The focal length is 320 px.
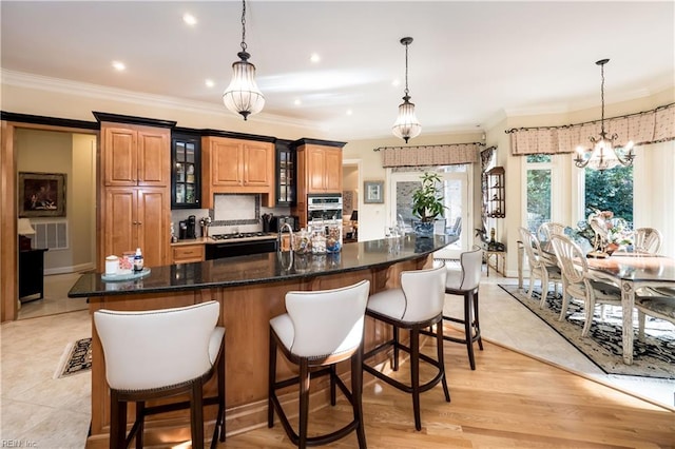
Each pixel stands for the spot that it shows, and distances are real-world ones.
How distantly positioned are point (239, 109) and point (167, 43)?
1574mm

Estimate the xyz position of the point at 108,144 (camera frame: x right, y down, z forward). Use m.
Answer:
(-2.82, -0.98, 3.93)

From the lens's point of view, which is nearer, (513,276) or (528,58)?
(528,58)

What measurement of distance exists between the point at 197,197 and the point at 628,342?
17.1 feet

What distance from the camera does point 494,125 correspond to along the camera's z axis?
636 centimetres

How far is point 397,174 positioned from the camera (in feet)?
24.6

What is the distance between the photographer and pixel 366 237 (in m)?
7.70

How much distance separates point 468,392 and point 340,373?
3.19ft

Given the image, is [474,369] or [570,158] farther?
[570,158]

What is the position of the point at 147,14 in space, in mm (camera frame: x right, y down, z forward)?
(-1661, -1836, 2793)

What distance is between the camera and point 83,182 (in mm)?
6695

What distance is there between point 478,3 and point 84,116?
4.92m

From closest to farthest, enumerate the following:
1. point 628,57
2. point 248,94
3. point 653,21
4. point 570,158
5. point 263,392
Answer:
point 263,392
point 248,94
point 653,21
point 628,57
point 570,158

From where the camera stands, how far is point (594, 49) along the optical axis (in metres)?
3.49

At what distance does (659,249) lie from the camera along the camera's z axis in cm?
406

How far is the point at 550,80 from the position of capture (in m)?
4.37

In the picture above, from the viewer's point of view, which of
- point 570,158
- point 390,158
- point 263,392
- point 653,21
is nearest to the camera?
point 263,392

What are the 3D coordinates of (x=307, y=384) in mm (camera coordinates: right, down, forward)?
(-156, 829, 1660)

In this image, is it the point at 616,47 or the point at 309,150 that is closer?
the point at 616,47

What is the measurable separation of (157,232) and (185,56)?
219cm

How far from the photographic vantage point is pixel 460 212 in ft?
23.6

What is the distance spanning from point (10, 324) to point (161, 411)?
11.9ft

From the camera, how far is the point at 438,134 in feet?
23.5
